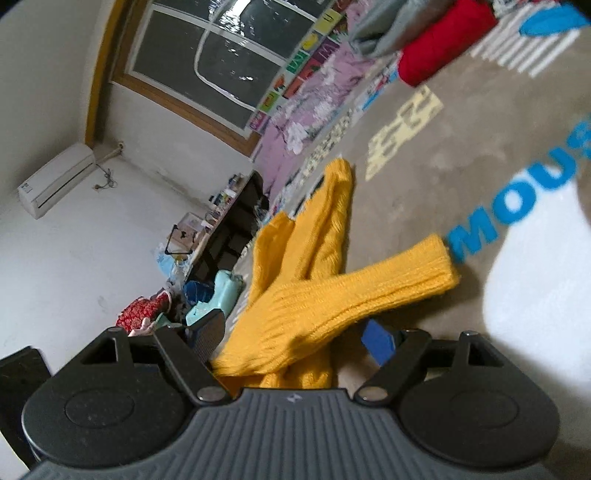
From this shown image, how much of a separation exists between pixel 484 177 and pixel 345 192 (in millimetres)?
218

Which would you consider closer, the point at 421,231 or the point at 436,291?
the point at 436,291

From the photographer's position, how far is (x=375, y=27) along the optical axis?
13.35 inches

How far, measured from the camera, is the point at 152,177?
239.8cm

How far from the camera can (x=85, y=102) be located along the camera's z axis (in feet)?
5.522

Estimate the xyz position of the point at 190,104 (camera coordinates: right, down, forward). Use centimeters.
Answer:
(-82.4, -117.3, 189.1)

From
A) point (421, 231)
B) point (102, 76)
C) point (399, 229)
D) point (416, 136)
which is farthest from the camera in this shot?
point (102, 76)

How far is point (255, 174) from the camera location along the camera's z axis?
218.5 cm

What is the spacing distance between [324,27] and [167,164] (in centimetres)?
181.4

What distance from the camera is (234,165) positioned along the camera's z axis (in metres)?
2.174

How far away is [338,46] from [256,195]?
53.67 inches

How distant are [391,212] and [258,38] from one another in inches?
72.28

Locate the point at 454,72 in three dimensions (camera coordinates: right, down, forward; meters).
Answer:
(0.208, -0.226, 0.251)

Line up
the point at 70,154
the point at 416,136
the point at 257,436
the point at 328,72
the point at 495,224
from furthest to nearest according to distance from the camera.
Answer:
the point at 70,154 → the point at 328,72 → the point at 416,136 → the point at 495,224 → the point at 257,436

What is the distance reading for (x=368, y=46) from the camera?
0.386 meters

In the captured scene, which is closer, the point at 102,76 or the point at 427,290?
the point at 427,290

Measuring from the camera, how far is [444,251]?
12.7 cm

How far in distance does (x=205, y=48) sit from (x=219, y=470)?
2189 mm

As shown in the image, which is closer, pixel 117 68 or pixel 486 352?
pixel 486 352

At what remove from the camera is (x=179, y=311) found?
1453mm

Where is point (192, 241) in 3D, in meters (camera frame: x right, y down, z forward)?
(-0.814, -0.070, 2.160)

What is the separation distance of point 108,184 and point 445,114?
8.742ft

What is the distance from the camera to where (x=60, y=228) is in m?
1.619
